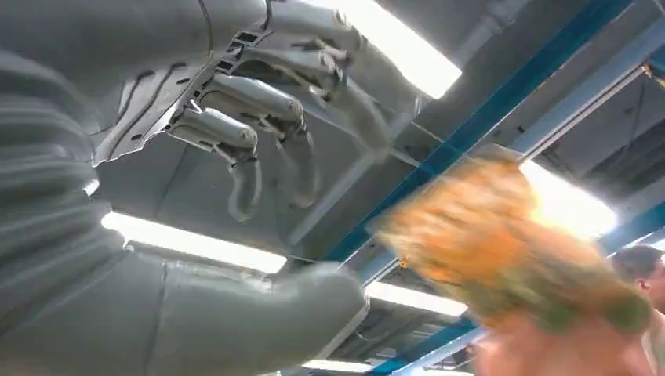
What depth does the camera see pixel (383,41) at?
1.498 metres.
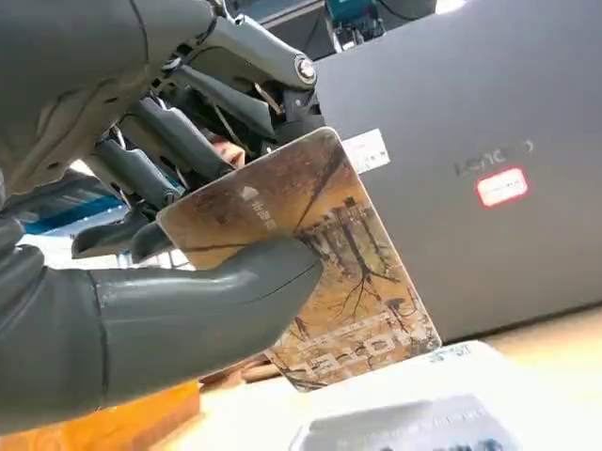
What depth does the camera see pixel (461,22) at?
0.289 metres.
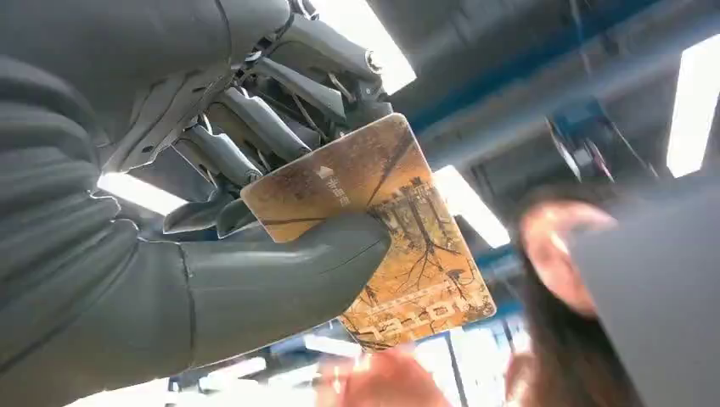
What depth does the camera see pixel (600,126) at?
1.453 metres.
